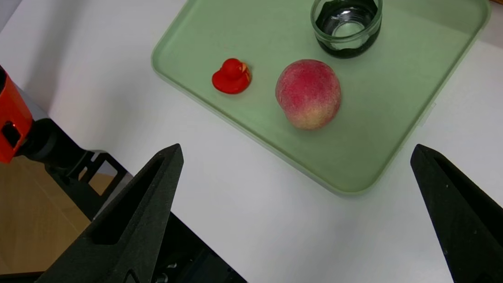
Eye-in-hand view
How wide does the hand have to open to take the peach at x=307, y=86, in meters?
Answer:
0.065 metres
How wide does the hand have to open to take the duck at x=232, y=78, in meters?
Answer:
0.041 metres
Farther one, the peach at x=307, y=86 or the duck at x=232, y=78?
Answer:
the duck
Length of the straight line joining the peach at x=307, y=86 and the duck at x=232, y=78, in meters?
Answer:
0.120 metres
